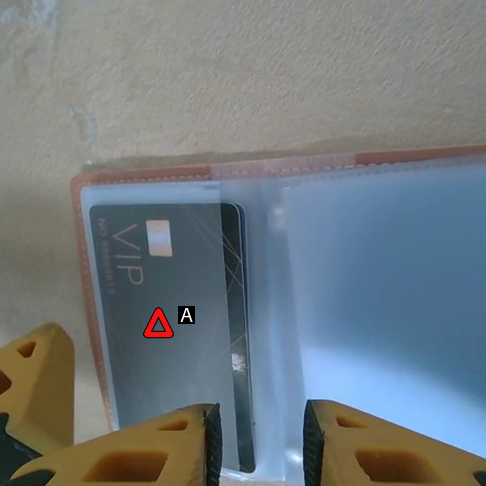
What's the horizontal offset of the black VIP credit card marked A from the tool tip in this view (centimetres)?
3.4 cm left

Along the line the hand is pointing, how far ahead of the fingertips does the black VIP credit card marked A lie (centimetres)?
4.8 cm

